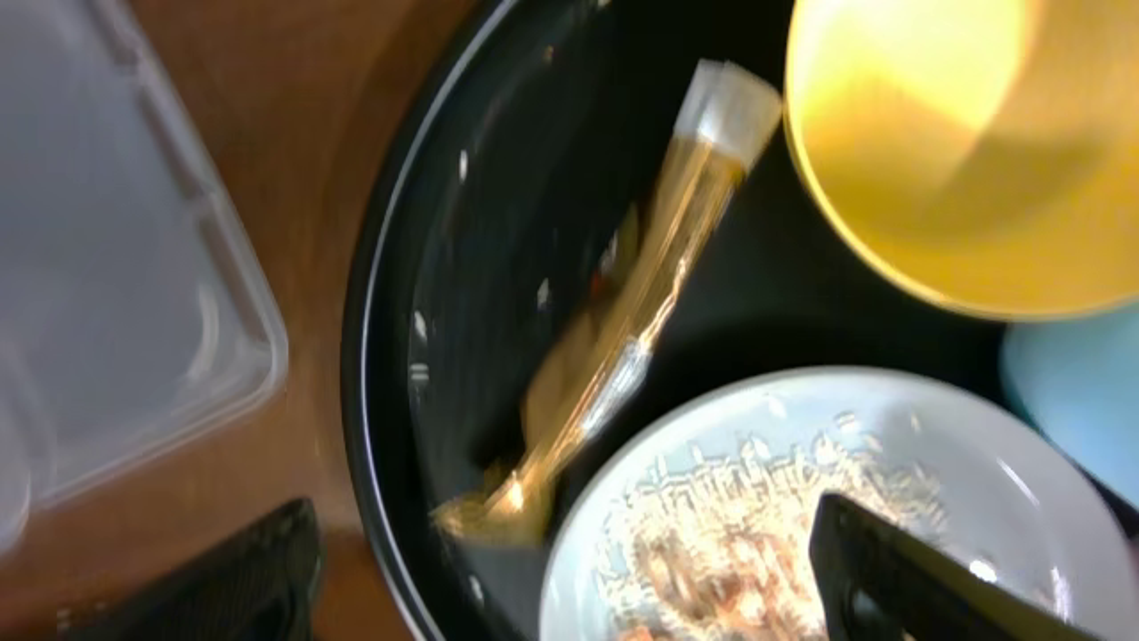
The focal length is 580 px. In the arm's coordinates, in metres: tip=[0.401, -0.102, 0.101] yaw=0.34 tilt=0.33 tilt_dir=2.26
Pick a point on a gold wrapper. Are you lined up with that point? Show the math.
Gold wrapper: pixel (622, 339)
Spot straight below the gripper: (598, 402)
Gap right in the picture: about 0.007 m
Gap up in the picture: about 0.019 m
Picture right, in the arm's axes = (cos(yaw), sin(yaw)) = (cos(0.34), sin(0.34)) = (0.943, 0.333)
Picture up, in the arm's axes = (-sin(yaw), cos(yaw)) = (-0.333, 0.943)
Move = gap right * picture right + gap up * picture up = 0.007 * (0.943, 0.333) + 0.019 * (-0.333, 0.943) = (0.000, 0.020) m
Goal = tip + move = (0.401, -0.102) + (0.000, 0.020) = (0.401, -0.082) m
Distance to move = sqrt(0.000^2 + 0.020^2) = 0.02000 m
Lined up (within 0.02 m)? 0.02000 >= 0.02, so no
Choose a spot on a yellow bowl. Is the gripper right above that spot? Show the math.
Yellow bowl: pixel (963, 145)
Spot straight below the gripper: (598, 402)
Gap right in the picture: about 0.107 m
Gap up in the picture: about 0.076 m
Picture right, in the arm's axes = (cos(yaw), sin(yaw)) = (cos(0.34), sin(0.34)) = (0.943, 0.333)
Picture up, in the arm's axes = (-sin(yaw), cos(yaw)) = (-0.333, 0.943)
Move = gap right * picture right + gap up * picture up = 0.107 * (0.943, 0.333) + 0.076 * (-0.333, 0.943) = (0.076, 0.107) m
Goal = tip + move = (0.401, -0.102) + (0.076, 0.107) = (0.477, 0.005) m
Distance to move = sqrt(0.076^2 + 0.107^2) = 0.131 m
Lined up (within 0.02 m)? 0.131 >= 0.02, so no
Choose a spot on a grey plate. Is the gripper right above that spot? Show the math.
Grey plate: pixel (782, 481)
Spot straight below the gripper: (598, 402)
Gap right in the picture: about 0.060 m
Gap up in the picture: about -0.033 m
Picture right, in the arm's axes = (cos(yaw), sin(yaw)) = (cos(0.34), sin(0.34)) = (0.943, 0.333)
Picture up, in the arm's axes = (-sin(yaw), cos(yaw)) = (-0.333, 0.943)
Move = gap right * picture right + gap up * picture up = 0.060 * (0.943, 0.333) + (-0.033) * (-0.333, 0.943) = (0.068, -0.011) m
Goal = tip + move = (0.401, -0.102) + (0.068, -0.011) = (0.469, -0.113) m
Distance to move = sqrt(0.068^2 + (-0.011)^2) = 0.069 m
Lined up (within 0.02 m)? 0.069 >= 0.02, so no
